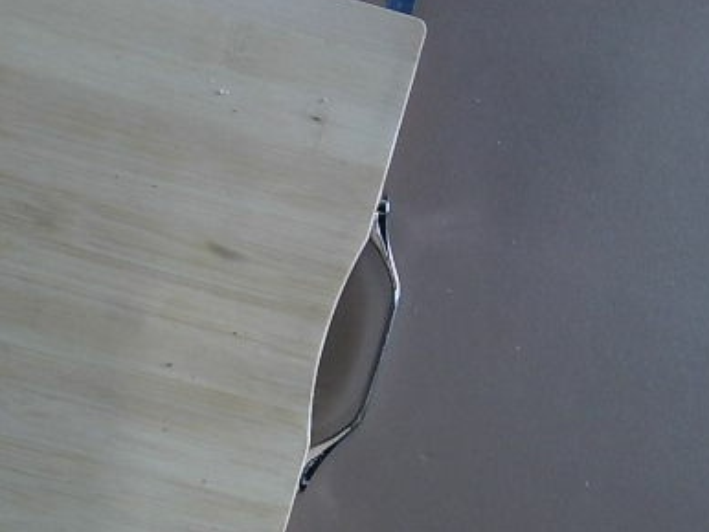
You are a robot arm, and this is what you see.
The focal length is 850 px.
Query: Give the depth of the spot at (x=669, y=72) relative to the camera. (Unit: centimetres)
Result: 34.0 cm
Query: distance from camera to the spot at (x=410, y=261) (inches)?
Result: 13.2 in
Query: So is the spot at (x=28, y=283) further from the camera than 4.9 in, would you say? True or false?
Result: true
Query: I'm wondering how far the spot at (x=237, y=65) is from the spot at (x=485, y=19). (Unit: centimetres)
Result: 9.6 cm
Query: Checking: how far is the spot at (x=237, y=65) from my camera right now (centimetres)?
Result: 31.1 cm
